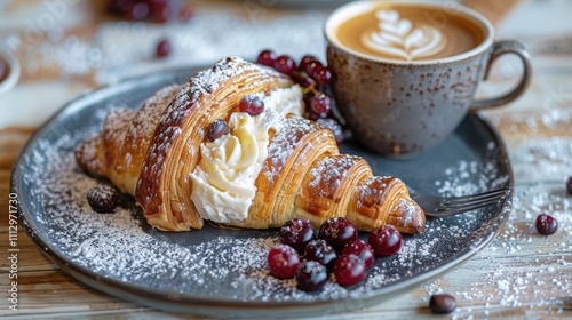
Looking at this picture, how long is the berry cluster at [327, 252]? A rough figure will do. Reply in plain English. In the real world, the longest dimension of the berry cluster at [327, 252] is about 0.06 metres.
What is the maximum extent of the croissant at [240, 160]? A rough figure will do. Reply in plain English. The span of the croissant at [240, 160] along its longest direction is 0.16 metres.
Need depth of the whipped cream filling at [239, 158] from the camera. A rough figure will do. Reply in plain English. The whipped cream filling at [239, 158] has a depth from the camera of 0.48 metres.
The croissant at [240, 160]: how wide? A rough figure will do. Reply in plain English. Edge to edge, the croissant at [240, 160] spans 0.07 metres.
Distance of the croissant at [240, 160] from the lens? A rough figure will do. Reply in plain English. The camera sees the croissant at [240, 160] at a depth of 0.48 metres.
